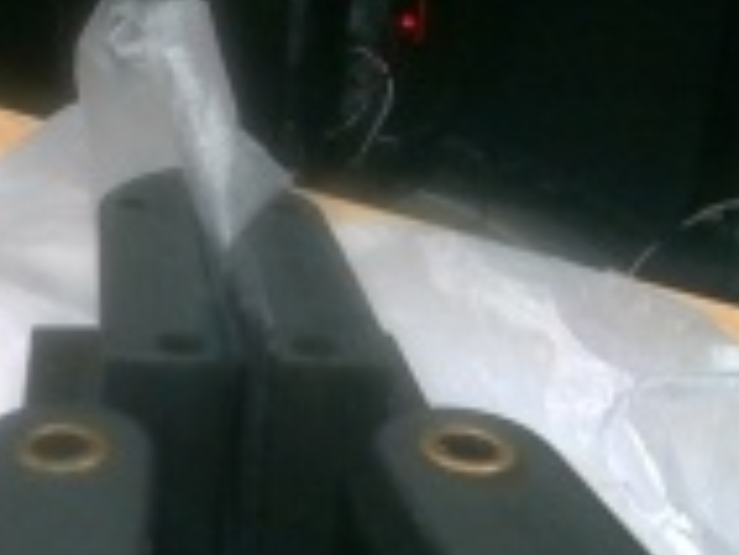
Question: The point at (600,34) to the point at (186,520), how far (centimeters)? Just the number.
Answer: 187

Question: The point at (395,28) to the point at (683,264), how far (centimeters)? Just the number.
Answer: 64

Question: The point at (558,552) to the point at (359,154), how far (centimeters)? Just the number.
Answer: 203

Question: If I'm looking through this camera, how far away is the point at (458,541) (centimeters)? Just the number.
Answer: 7

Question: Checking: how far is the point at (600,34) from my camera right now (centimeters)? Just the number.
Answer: 188

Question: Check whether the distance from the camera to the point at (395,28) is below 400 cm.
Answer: yep

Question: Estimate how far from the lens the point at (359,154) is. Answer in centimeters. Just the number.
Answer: 208

